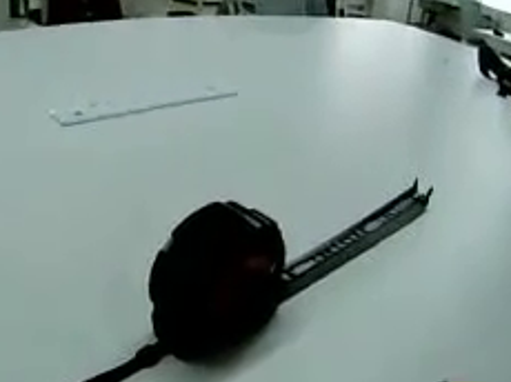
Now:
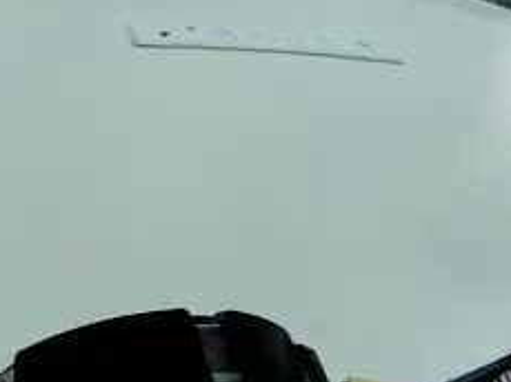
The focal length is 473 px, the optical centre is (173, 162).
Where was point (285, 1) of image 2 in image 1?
[144, 66]
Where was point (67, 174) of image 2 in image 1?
[85, 207]
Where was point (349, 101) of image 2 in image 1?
[218, 128]
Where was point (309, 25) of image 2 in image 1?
[170, 82]
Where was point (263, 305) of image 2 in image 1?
hidden
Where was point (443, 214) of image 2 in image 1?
[297, 176]
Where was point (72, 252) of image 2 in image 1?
[116, 241]
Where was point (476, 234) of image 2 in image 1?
[321, 181]
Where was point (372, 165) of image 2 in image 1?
[246, 161]
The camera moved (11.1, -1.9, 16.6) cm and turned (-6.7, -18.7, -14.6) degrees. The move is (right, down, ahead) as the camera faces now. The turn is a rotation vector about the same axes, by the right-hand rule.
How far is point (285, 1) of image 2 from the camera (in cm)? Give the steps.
Same point in image 1: (144, 66)
Lens distortion: too large to triangulate
Depth ≈ 59.2 cm
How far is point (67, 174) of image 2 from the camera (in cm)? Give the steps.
Same point in image 1: (85, 207)
Lens distortion: small
Corrected for the turn = (85, 207) rotated by (6.7, 18.7, 14.6) degrees = (238, 148)
Parallax in x = 238 - 67 = 171 px
Pixels from centre = 238 - 173 = 65 px
Depth = (focal length * move right - pixels from centre * move ahead) / parallax = (473 * 11.1 - 65 * 16.6) / 171 = (5250.3 - 1079) / 171 = 4171.3 / 171 = 24.4 cm
